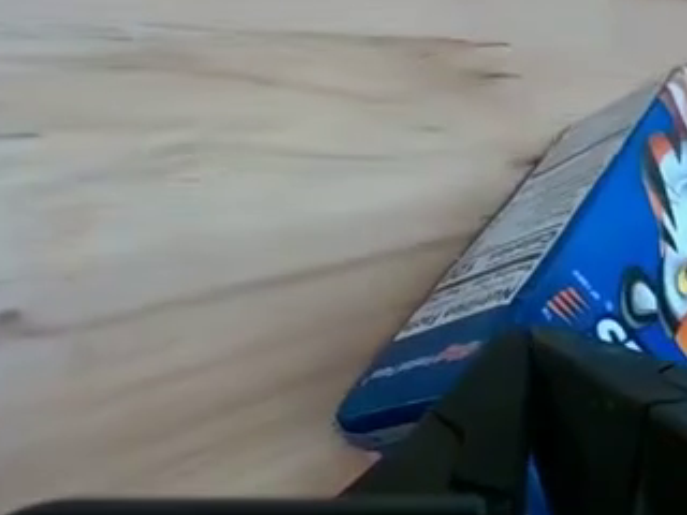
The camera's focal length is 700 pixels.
How far is pixel [18, 290] from me, looking through this camera (millimetres)? Roughly is fine.
around 112 mm
How far is pixel [121, 481] from me, looking through this camera (millimetres)? Roughly is fine.
around 112 mm
How far is pixel [516, 65] from me, looking through this camera (millimetres)? Roughly is fine.
around 192 mm
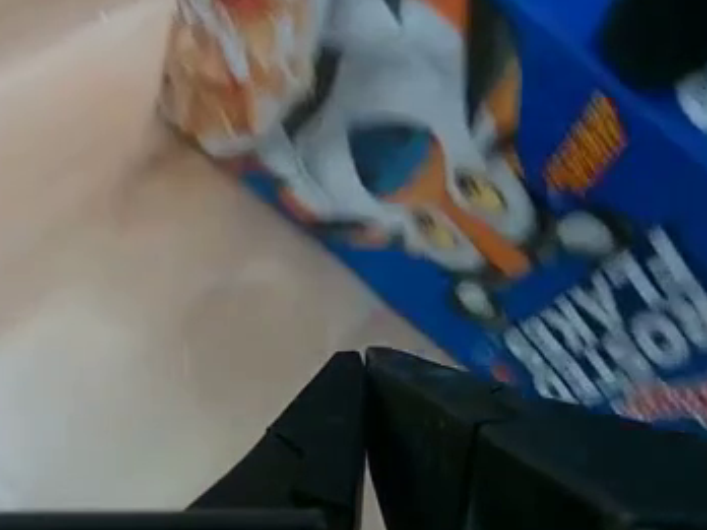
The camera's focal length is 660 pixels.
How far is pixel [275, 104] from me, looking through this camera (millimetres)? Roughly is fine.
around 119 mm
How far is pixel [496, 120] from me, looking through this camera (millimetres)? Roughly is fine.
around 99 mm
How far is pixel [242, 191] from me, looking through this camera (millimetres)? Roughly is fine.
around 139 mm
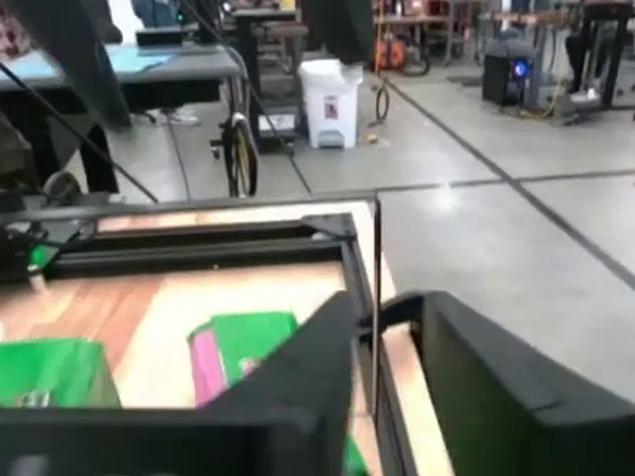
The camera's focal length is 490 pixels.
How far is pixel [478, 229] from me, looking through this camera (millimetres)? Roughly is fine.
around 2289 mm
How far is pixel [409, 261] from me, looking through this camera (millimetres)? Roughly is fine.
around 2056 mm
How far is pixel [613, 250] from me, looking through this camera (millimetres)? Roughly is fine.
around 2033 mm
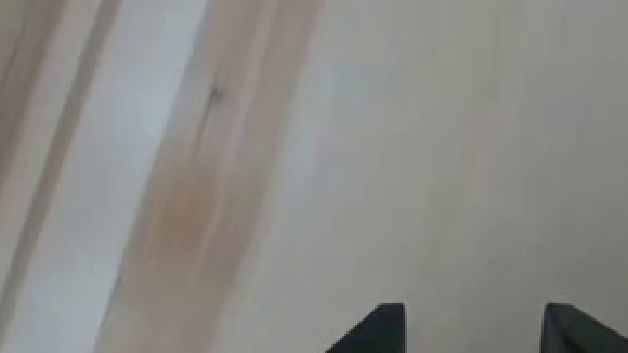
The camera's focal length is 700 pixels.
How far is pixel [131, 293] from me, looking through this camera (millimetres)? Roughly is fine.
around 189 mm
How far is pixel [195, 221] from me, looking through this camera (millimetres)? Roughly is fine.
around 183 mm
How far is pixel [213, 234] from me, looking through this camera (millimetres)? Roughly is fine.
around 179 mm
